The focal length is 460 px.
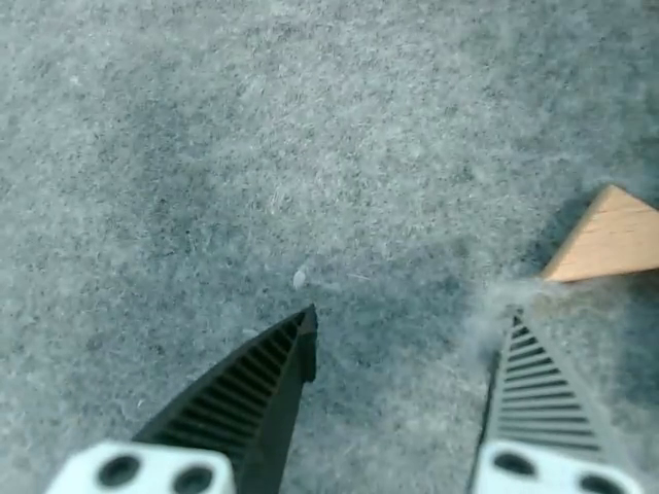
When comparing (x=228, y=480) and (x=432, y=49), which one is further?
(x=432, y=49)

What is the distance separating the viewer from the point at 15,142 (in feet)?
0.64

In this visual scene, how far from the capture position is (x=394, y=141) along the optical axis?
0.501ft

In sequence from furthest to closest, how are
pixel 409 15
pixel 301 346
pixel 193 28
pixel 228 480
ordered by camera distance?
pixel 193 28, pixel 409 15, pixel 301 346, pixel 228 480

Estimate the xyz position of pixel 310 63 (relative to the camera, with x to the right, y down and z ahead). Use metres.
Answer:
(-0.007, -0.066, 0.167)

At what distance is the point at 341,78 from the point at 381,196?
4.6 centimetres

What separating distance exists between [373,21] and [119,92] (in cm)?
10.3

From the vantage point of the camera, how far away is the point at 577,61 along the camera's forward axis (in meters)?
0.14

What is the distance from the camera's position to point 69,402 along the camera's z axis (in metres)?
0.16

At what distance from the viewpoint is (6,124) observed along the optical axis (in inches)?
7.77

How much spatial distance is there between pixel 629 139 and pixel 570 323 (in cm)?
5.7

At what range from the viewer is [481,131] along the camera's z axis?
0.15 m

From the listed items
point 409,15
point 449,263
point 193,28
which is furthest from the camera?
point 193,28

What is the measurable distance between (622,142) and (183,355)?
15.2 centimetres

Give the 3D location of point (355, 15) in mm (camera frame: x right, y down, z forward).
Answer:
(9, -82, 166)

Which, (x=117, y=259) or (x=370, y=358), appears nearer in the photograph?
(x=370, y=358)

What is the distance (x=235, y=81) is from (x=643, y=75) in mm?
134

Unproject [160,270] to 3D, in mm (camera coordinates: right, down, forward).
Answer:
(-61, 9, 167)

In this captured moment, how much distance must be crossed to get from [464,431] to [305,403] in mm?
47

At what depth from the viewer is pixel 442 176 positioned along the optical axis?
0.15 m

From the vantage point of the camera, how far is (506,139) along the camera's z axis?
14.4 centimetres

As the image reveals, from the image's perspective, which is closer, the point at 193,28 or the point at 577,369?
the point at 577,369

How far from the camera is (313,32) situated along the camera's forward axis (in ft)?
0.56
